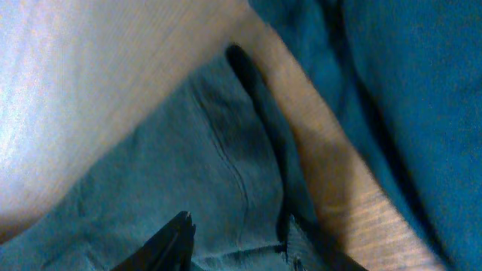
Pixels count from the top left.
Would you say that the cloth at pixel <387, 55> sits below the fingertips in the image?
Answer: no
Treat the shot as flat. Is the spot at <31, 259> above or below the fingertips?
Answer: below
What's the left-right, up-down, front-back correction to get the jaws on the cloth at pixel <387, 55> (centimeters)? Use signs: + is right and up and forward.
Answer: [3.7, 6.4, -0.9]
